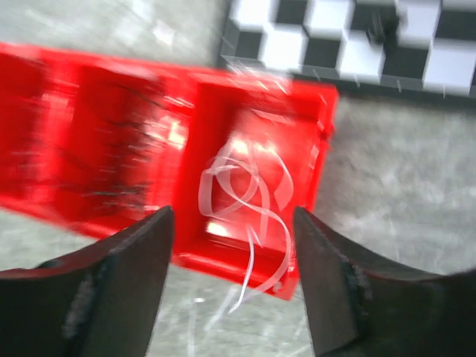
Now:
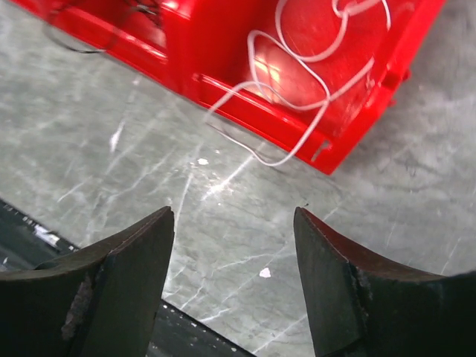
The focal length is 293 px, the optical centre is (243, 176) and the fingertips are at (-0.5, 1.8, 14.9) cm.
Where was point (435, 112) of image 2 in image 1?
[352, 229]
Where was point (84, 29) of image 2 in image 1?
[94, 233]
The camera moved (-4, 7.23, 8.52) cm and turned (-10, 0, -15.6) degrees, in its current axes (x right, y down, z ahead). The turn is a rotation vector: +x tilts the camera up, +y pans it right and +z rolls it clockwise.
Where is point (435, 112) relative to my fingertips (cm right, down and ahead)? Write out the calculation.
Match in image 1: (352, 229)
Lens distortion: small
With the camera's turn undone = (352, 229) rotated by (10, 0, 15.6) degrees = (338, 204)
Shift in x = 338 − 435 = -97 px
Pixels from centre = 338 − 243 = 95 px
Depth = (focal length × move right − pixels from centre × move ahead) / shift = (293 × (-4) − 95 × 8.52) / (-97) = (-1172 − 809.4) / (-97) = -1981.4 / (-97) = 20.4 cm
Right of the camera = (x − centre x) × depth / focal length = (435 − 243) × 20.4 / 293 = 13.4 cm
Down from the camera = (y − centre y) × depth / focal length = (112 − 176) × 20.4 / 293 = -4.5 cm
From the fingertips = (right, down, depth) − fingertips = (13.4, -4.5, 20.4) − (-0.5, 1.8, 14.9) = (13.9, -6.3, 5.5) cm
Between the fingers? no
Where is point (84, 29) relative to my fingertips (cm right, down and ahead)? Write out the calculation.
Match in image 1: (94, 233)
Lens distortion: small
With the camera's turn undone = (94, 233) rotated by (10, 0, 15.6) degrees = (92, 140)
Shift in y = 140 − 29 = 111 px
Pixels from centre = 140 − 176 = -36 px
Depth = (focal length × move down − pixels from centre × move ahead) / shift = (293 × 7.23 − (-36) × 8.52) / 111 = (2118.39 − (-306.72)) / 111 = 2425.11 / 111 = 21.8 cm
Right of the camera ≈ -12.0 cm
Down from the camera ≈ -11.1 cm
From the fingertips = (right, down, depth) − fingertips = (-12.0, -11.1, 21.8) − (-0.5, 1.8, 14.9) = (-11.5, -12.9, 6.9) cm
Between the fingers? no
